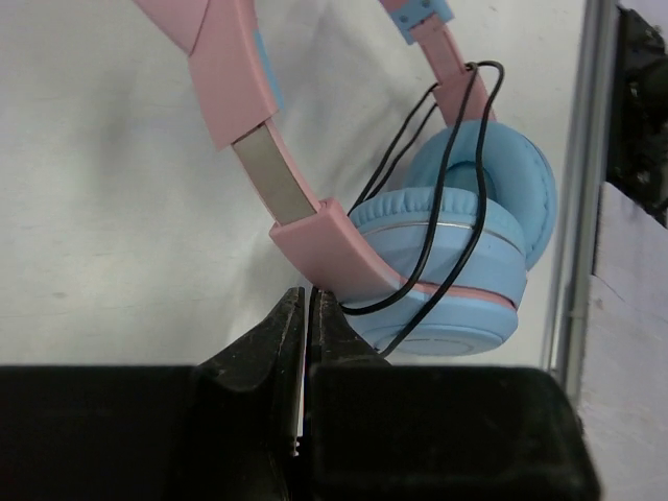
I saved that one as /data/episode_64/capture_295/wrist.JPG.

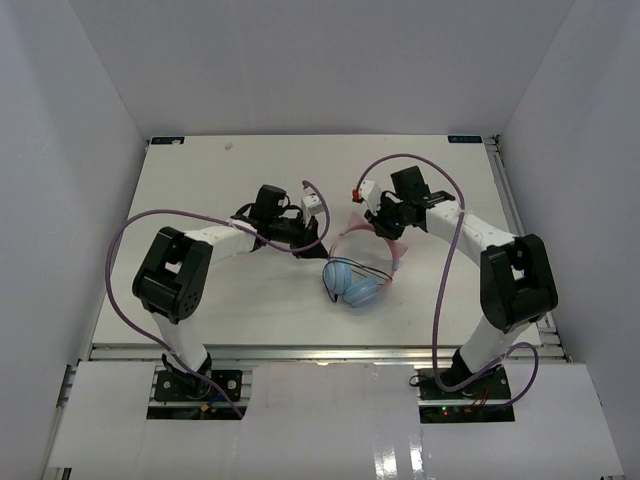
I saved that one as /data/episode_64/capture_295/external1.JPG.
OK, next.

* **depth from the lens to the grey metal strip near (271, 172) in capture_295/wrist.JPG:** 4.8 inches
